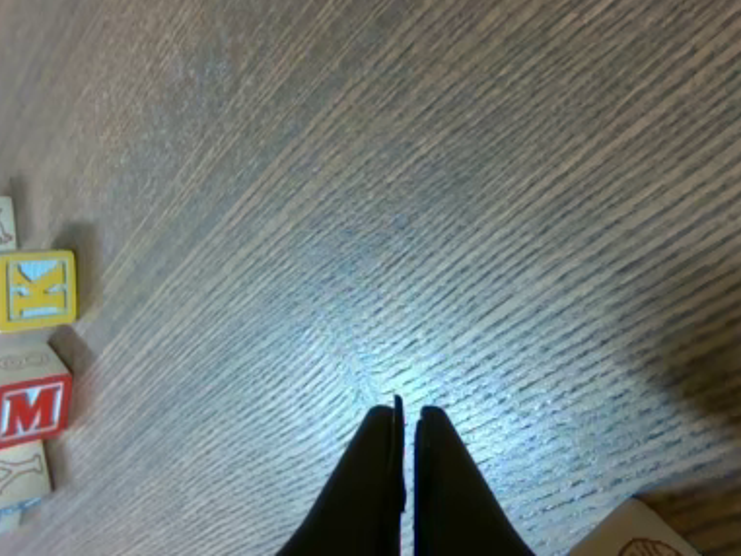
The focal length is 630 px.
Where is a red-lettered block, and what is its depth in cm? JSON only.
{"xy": [18, 380], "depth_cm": 24.4}
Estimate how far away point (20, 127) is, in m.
0.298
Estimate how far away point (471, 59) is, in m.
0.132
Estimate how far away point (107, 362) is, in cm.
23.8
